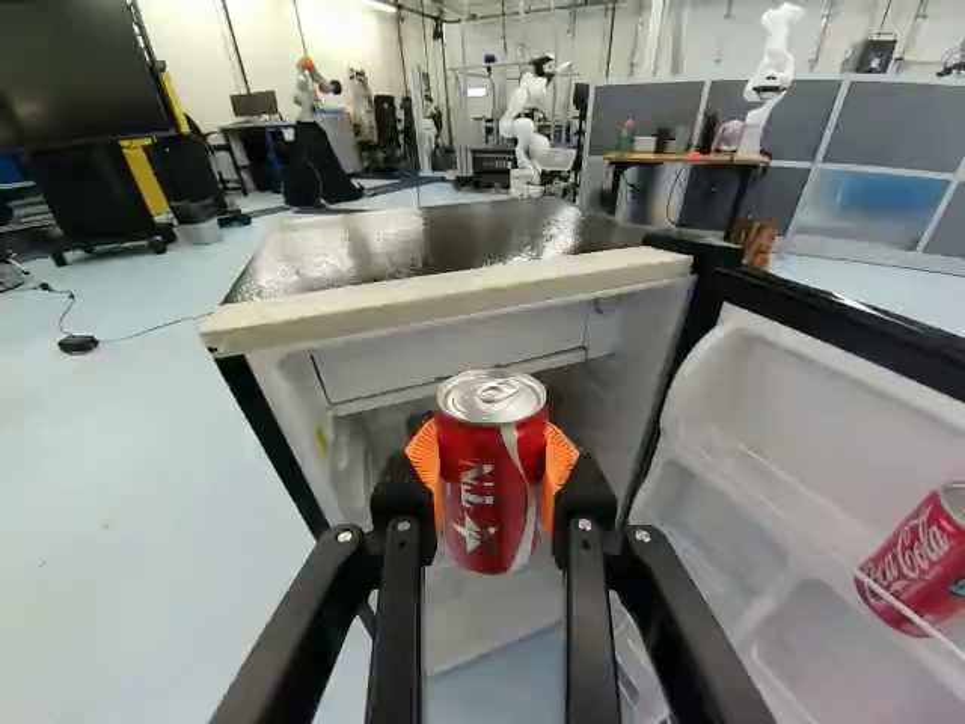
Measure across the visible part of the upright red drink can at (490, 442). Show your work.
Actual span ≈ 10.5 cm
Edge pixels: (490, 370), (490, 572)
Span in the image = 572 − 370 = 202 px
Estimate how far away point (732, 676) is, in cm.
8.3
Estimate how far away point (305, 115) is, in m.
4.676
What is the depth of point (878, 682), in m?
0.279
